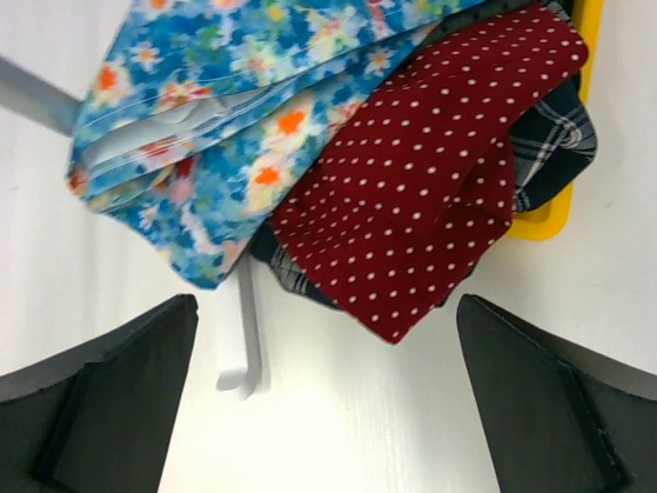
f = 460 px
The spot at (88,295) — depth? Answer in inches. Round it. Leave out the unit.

18

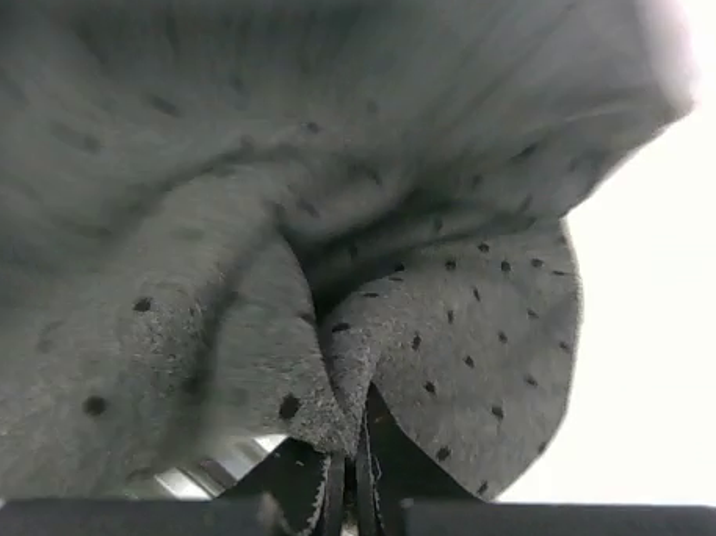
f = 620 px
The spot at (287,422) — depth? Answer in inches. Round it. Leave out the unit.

4

